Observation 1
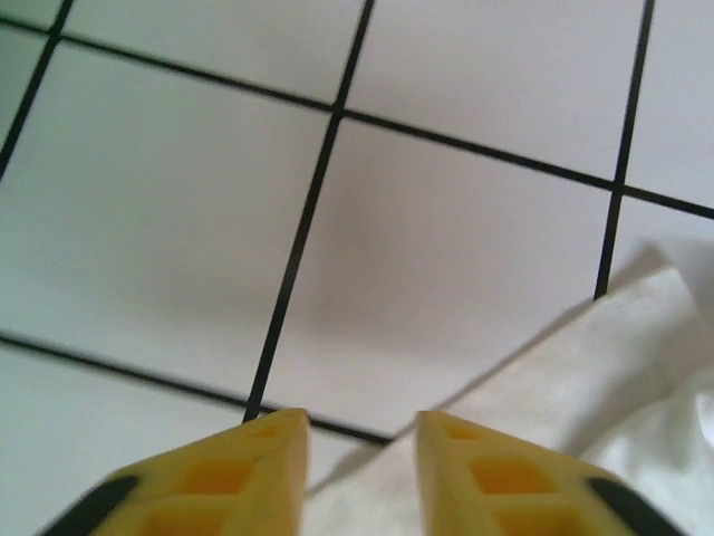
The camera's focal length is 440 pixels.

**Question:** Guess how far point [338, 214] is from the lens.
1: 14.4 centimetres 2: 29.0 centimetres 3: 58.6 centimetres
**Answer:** 1

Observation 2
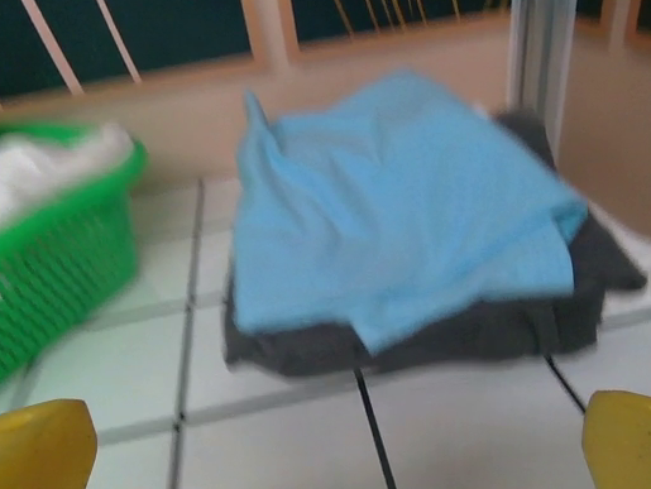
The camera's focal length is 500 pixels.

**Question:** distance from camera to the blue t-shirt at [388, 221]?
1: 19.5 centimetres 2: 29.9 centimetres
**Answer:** 2

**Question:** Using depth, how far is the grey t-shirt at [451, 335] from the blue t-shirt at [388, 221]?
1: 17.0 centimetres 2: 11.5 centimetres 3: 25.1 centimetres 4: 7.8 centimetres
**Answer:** 4

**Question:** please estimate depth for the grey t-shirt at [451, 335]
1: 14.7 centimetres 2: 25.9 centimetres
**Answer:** 2

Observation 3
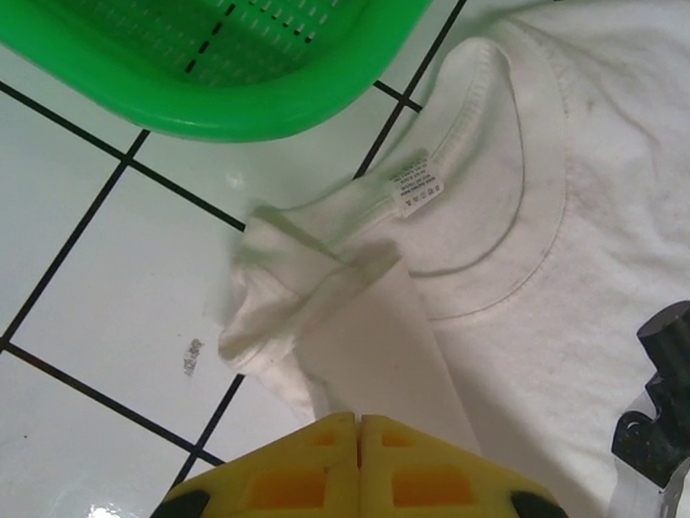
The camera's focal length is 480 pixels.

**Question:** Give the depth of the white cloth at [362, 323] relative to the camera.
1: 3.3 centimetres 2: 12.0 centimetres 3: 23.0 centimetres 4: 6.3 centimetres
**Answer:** 3

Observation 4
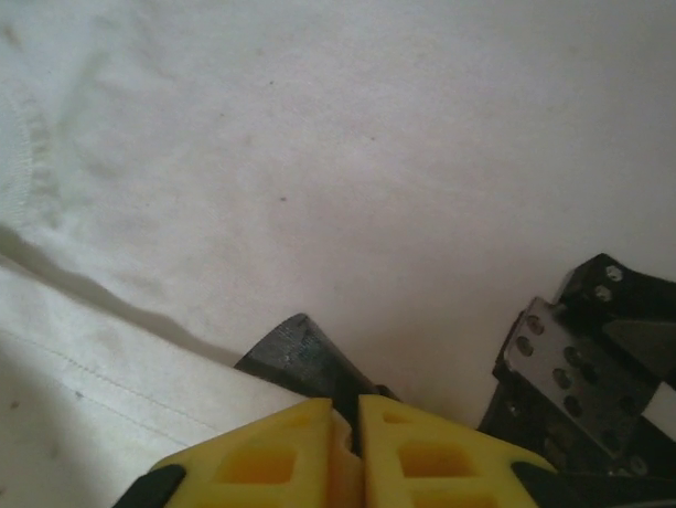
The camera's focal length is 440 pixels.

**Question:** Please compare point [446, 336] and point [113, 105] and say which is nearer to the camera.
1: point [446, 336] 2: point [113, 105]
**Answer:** 1

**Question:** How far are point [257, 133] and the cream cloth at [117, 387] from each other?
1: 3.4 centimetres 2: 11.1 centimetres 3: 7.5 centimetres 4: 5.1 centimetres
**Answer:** 3

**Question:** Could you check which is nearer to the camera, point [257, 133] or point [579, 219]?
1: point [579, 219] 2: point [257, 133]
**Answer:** 1

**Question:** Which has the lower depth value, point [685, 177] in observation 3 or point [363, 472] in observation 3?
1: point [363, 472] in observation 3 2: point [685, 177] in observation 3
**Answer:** 1

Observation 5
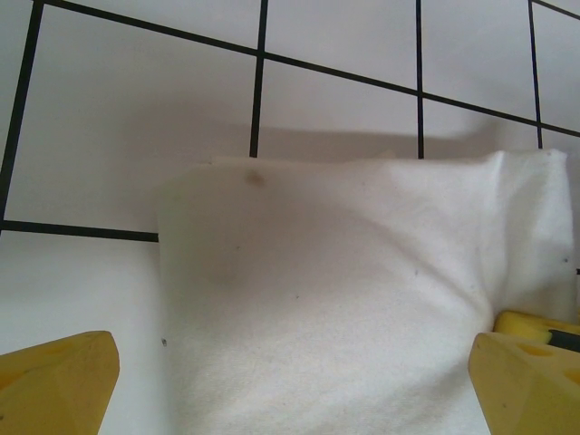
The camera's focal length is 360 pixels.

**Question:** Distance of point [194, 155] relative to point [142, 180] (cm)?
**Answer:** 2.6 centimetres.

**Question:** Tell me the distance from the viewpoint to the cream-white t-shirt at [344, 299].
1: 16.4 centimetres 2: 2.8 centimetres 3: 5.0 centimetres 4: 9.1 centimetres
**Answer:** 1

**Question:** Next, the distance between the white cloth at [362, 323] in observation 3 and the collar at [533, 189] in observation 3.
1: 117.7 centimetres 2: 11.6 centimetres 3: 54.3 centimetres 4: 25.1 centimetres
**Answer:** 2

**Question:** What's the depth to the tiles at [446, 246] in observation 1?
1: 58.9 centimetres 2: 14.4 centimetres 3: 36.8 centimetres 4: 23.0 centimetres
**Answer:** 2

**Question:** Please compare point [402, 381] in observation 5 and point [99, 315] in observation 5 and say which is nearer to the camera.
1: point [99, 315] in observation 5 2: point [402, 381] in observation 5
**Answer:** 1

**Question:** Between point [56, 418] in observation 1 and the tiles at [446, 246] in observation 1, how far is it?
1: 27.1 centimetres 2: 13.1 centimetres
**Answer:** 2

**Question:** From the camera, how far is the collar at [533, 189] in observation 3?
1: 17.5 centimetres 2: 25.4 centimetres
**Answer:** 2

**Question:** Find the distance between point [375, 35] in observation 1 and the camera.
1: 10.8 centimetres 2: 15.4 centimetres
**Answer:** 2

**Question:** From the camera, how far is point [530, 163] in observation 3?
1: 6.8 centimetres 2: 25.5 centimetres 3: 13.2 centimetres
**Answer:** 2

